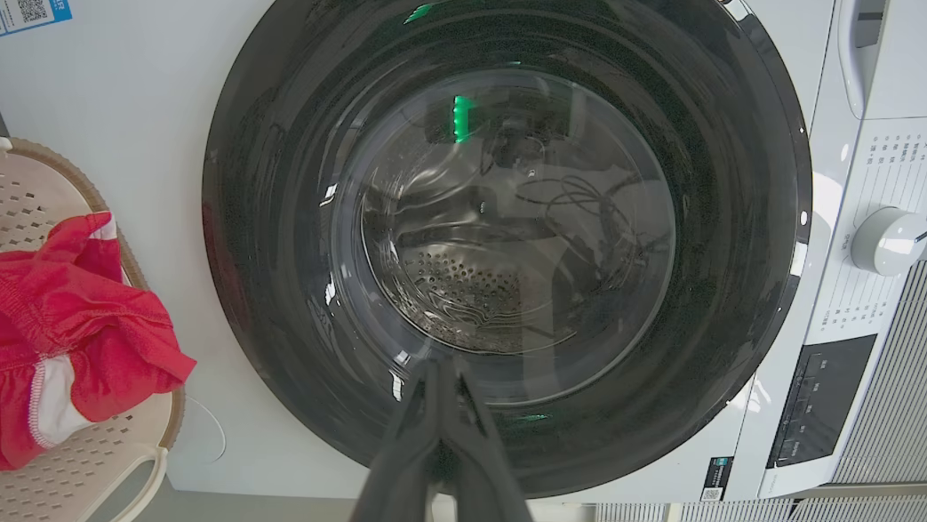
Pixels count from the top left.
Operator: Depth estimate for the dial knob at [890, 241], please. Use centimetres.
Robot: 29.9 centimetres
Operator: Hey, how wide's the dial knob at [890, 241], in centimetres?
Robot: 4.6 centimetres
